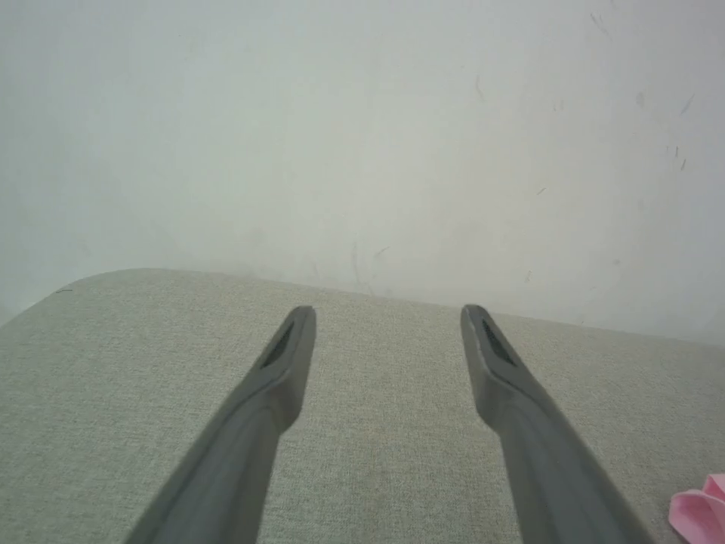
how far away is the spot at x=331, y=509 from the camera in this shot
1. 53.5 centimetres 2. 32.3 centimetres 3. 19.5 centimetres 4. 11.8 centimetres
Answer:
3.
At what distance from the camera does the white wall near x=403, y=136 appear?
1. 89.8 centimetres 2. 46.1 centimetres
Answer:
2.
Need to know if the spot at x=316, y=114 is further from the camera than the spot at x=448, y=476.
1. Yes 2. No
Answer:
1.
